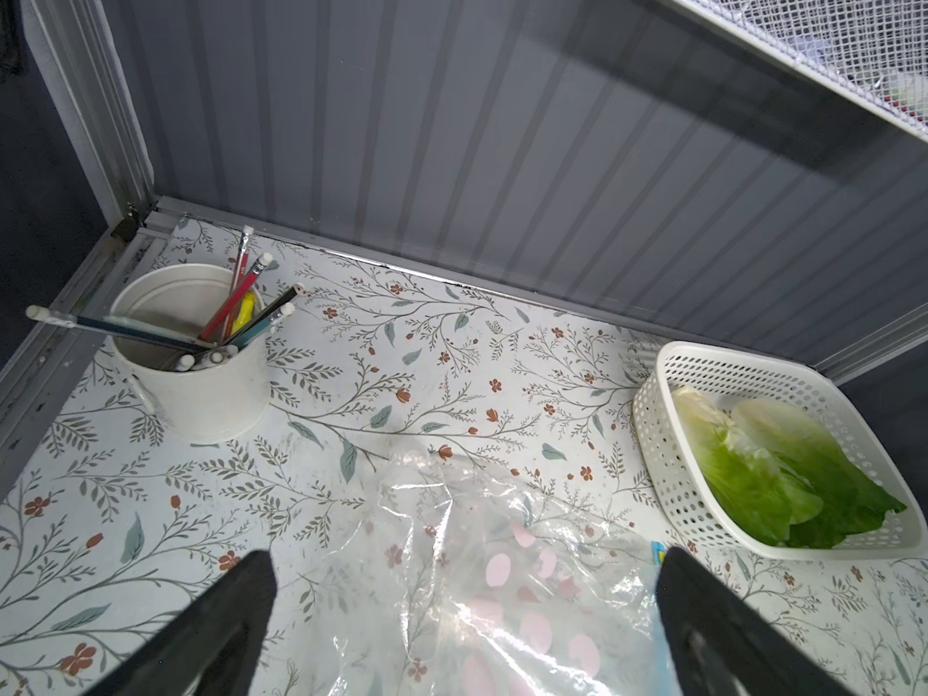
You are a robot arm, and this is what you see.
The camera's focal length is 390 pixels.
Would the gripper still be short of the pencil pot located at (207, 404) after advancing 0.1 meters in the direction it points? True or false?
True
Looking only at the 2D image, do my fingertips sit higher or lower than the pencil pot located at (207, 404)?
Lower
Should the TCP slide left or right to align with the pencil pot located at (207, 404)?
Left
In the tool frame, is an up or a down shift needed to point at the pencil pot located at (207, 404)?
Down
